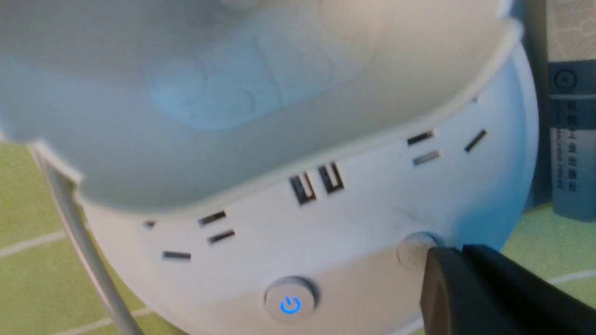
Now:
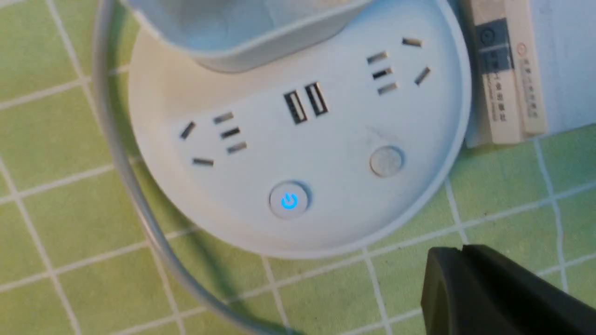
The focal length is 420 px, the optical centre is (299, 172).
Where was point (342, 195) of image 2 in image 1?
[360, 289]
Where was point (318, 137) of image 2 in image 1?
[330, 222]
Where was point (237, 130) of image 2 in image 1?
[222, 214]
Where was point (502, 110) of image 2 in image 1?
[572, 179]
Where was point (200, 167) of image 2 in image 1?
[174, 261]
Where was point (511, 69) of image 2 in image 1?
[595, 130]
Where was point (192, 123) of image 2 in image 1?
hidden
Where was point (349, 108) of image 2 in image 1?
[373, 186]
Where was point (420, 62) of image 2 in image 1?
[475, 125]
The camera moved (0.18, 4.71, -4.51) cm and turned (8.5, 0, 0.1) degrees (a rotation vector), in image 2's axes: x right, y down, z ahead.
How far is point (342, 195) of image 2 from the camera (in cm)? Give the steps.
Same point in image 1: (360, 289)
Lens distortion: small
Without the rotation = (360, 289) rotated by (-8.5, 0, -0.1) degrees = (364, 359)
Disparity in y = 359 − 195 = 164 px
Pixels from centre = 359 − 172 = 187 px
Depth = (focal length × move down − pixels from centre × move ahead) / disparity = (420 × 4.71 − 187 × (-4.51)) / 164 = (1978.2 − (-843.37)) / 164 = 2821.57 / 164 = 17.2 cm
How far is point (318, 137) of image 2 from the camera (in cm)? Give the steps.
Same point in image 1: (330, 222)
Lens distortion: small
Without the rotation = (330, 222) rotated by (-8.5, 0, -0.1) degrees = (331, 287)
Disparity in y = 287 − 137 = 150 px
Pixels from centre = 287 − 172 = 115 px
Depth = (focal length × move down − pixels from centre × move ahead) / disparity = (420 × 4.71 − 115 × (-4.51)) / 150 = (1978.2 − (-518.65)) / 150 = 2496.85 / 150 = 16.6 cm
